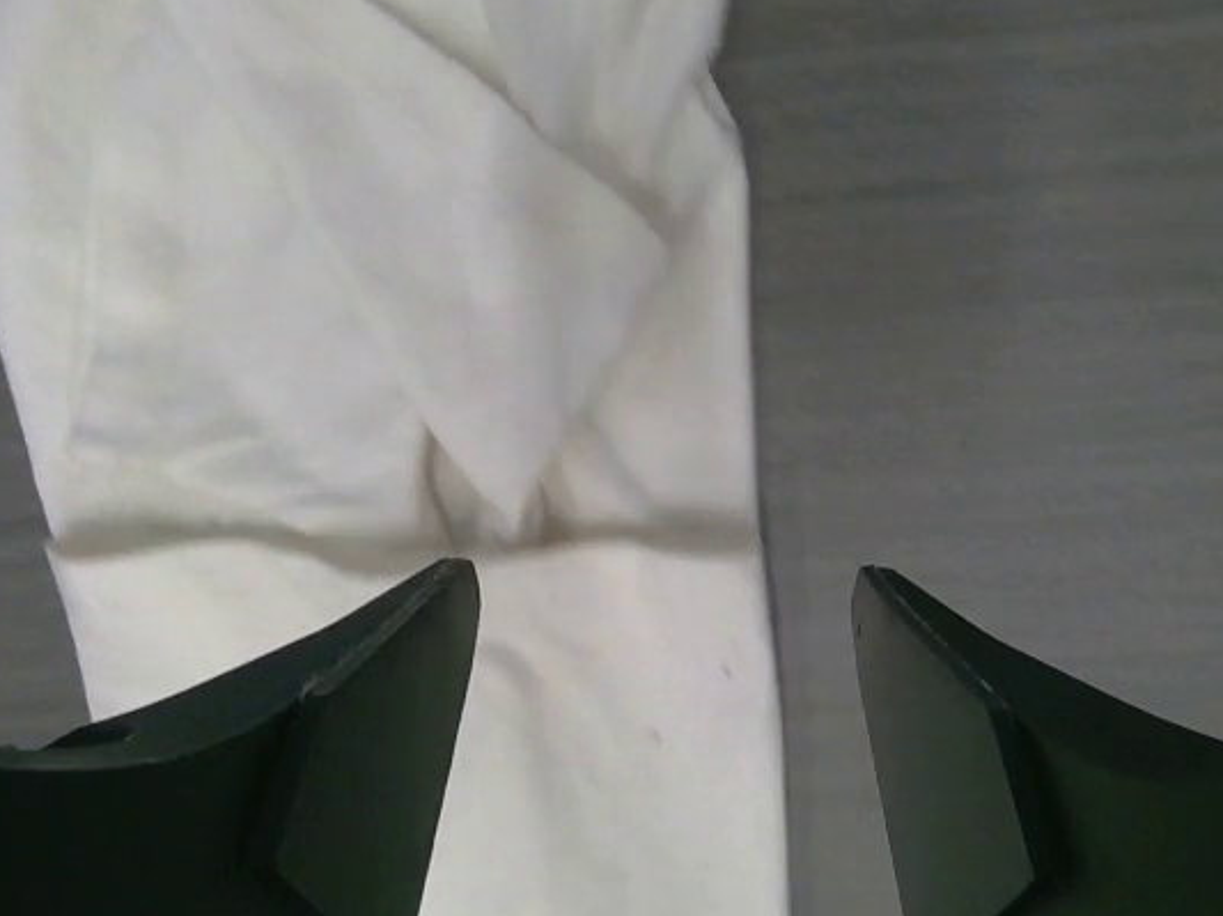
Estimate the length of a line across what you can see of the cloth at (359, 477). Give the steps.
Real size ≈ 23.0 cm
Edge pixels: (41, 496), (751, 454)
Apparent size = √((751 − 41)² + (496 − 454)²) = 711 px
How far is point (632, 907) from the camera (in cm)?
30.9
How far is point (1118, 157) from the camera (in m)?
0.232
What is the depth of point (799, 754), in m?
0.287
